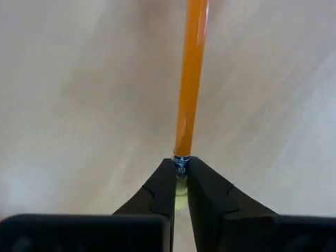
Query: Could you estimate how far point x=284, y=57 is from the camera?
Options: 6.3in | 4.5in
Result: 4.5in
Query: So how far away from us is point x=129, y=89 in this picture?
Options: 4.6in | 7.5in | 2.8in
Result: 4.6in
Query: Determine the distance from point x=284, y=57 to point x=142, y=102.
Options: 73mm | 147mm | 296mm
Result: 73mm
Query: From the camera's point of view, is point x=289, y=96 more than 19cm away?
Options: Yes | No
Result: No
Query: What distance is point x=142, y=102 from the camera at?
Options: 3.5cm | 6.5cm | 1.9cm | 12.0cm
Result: 12.0cm
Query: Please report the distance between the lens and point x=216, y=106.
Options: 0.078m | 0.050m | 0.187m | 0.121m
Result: 0.121m
